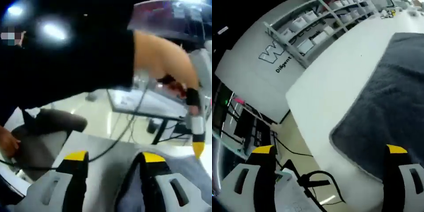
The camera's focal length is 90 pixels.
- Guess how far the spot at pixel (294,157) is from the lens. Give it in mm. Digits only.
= 1470
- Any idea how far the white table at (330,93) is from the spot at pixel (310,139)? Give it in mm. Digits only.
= 212
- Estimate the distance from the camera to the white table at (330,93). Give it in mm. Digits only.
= 403
